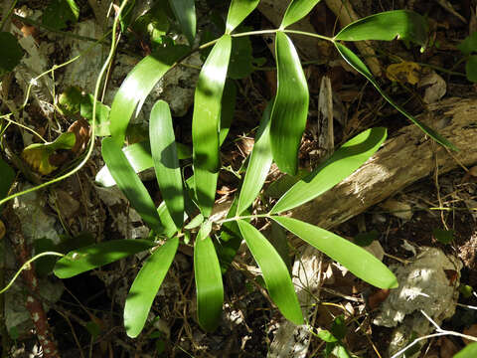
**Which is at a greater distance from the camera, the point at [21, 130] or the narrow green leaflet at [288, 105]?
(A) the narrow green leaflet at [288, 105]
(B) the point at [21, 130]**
B

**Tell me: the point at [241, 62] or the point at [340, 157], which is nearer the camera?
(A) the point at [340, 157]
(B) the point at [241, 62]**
A

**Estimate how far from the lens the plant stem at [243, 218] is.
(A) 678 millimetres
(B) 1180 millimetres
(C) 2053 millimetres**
A

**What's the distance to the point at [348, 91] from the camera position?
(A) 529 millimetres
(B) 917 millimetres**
B

